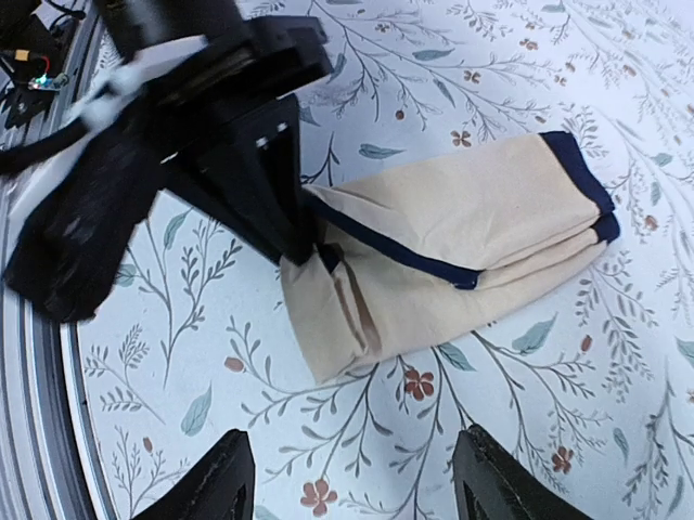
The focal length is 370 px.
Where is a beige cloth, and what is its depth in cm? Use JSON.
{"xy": [497, 210], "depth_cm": 17.3}
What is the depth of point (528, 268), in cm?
16.9
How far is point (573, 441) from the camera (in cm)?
14.8
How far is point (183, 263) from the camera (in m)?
0.20
